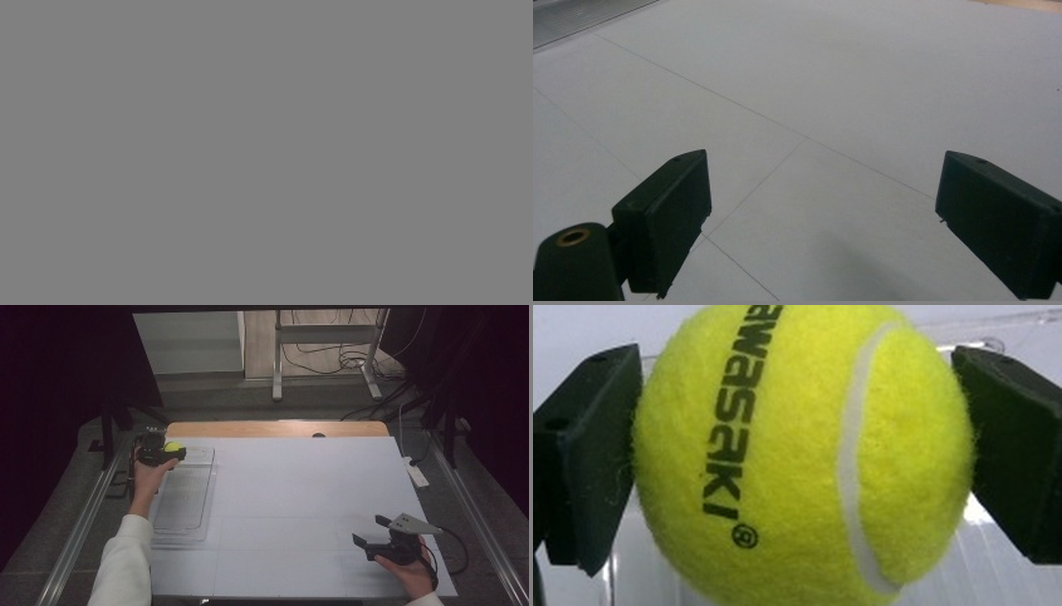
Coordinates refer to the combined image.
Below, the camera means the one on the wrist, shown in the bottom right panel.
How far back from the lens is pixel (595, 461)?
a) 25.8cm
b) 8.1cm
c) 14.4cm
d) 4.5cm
b
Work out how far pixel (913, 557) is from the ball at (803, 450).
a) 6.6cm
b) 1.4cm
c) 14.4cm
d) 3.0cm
d
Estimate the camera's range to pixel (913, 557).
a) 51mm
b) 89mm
b
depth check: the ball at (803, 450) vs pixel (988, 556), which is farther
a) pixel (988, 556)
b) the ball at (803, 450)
a
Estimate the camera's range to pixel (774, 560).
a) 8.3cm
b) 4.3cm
a
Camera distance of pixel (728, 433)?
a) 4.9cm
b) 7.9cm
b
